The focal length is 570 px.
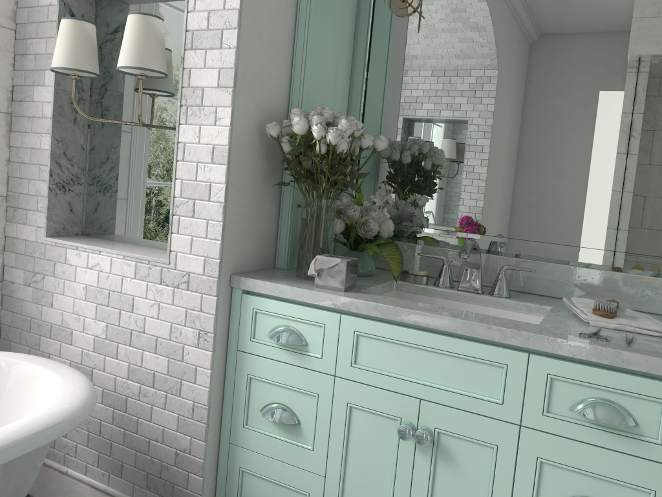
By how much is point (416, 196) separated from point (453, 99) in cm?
44

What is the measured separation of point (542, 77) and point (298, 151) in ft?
3.37

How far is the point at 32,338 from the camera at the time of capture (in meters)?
2.51

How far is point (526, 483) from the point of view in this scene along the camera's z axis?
1636 millimetres

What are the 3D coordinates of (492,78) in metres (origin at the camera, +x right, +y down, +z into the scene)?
(0.66, -0.60, 2.36)

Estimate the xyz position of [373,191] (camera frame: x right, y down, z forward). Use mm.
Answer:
(193, -148, 2612)

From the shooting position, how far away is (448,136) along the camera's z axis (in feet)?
8.03

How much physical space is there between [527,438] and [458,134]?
1268mm

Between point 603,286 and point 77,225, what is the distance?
2.23 meters

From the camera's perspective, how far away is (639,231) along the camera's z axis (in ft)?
6.97

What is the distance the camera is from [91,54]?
7.41 ft

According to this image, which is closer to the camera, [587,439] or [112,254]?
[587,439]

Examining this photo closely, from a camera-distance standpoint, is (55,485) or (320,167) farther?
(55,485)

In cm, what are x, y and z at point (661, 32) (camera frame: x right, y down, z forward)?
(120, -70, 208)

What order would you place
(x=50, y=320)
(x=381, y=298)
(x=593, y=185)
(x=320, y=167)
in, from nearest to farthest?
1. (x=381, y=298)
2. (x=320, y=167)
3. (x=593, y=185)
4. (x=50, y=320)

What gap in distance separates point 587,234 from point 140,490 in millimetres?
1995

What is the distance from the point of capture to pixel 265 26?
211cm

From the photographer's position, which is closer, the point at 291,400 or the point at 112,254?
the point at 291,400

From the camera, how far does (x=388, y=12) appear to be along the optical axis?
8.39 feet

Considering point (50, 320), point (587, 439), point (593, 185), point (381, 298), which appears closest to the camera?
point (587, 439)

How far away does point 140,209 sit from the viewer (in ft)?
8.02

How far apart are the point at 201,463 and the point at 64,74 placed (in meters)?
1.63

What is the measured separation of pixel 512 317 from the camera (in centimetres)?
211
